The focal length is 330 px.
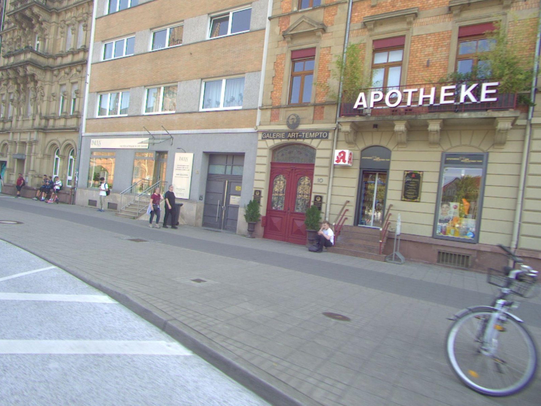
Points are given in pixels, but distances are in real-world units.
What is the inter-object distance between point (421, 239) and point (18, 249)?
11114 millimetres

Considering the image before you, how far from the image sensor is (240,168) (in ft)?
52.1

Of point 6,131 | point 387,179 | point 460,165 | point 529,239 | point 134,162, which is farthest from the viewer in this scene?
point 6,131

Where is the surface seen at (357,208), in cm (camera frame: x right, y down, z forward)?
(323, 20, 1253)

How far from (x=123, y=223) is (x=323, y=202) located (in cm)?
822

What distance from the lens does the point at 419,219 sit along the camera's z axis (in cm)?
1131

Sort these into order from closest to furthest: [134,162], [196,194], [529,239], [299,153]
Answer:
[529,239]
[299,153]
[196,194]
[134,162]

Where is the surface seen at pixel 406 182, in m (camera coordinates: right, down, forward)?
(4.62, -0.67, 11.51)

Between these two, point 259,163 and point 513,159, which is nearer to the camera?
point 513,159

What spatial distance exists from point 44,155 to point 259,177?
18.1 meters

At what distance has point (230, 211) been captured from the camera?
52.3 ft

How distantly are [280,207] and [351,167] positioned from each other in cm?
340

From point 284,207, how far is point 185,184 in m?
5.62

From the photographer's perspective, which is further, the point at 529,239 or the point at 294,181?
the point at 294,181

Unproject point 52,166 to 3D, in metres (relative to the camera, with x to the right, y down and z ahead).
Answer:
(-15.58, -2.46, 23.59)

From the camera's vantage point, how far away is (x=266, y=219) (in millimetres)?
14447

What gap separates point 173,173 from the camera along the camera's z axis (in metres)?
17.1

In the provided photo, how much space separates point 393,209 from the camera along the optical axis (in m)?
11.7

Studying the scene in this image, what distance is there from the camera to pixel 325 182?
1287 centimetres

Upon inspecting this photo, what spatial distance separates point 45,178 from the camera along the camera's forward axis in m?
22.9

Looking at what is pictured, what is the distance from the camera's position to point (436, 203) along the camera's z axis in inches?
437

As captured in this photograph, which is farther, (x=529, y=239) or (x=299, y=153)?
(x=299, y=153)

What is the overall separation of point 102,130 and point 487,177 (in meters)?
19.9
